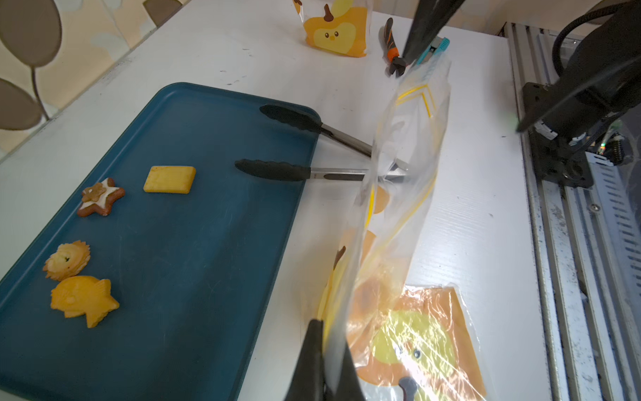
- In terms of depth, which comes first from the camera: point column 262, row 29 or point column 301, row 310?
(1) point column 301, row 310
(2) point column 262, row 29
- 1
- Between point column 295, row 375 and point column 83, row 388, which is at greater depth?
(1) point column 295, row 375
(2) point column 83, row 388
- 2
- Order point column 125, row 82 and point column 171, row 206 by distance to the camera: which is closest?
(1) point column 171, row 206
(2) point column 125, row 82
- 1
- is the camera less than 4 inches away from point column 149, row 355
(1) Yes
(2) No
- 2
- How much distance lies between point column 301, row 310 and point column 149, row 355, point to point?
(1) 2 inches
(2) 6 inches
(3) 3 inches
(4) 10 inches
- 2
- Point column 83, row 388 to point column 295, row 375, how far?
(1) 11 inches
(2) 7 inches
(3) 4 inches
- 1
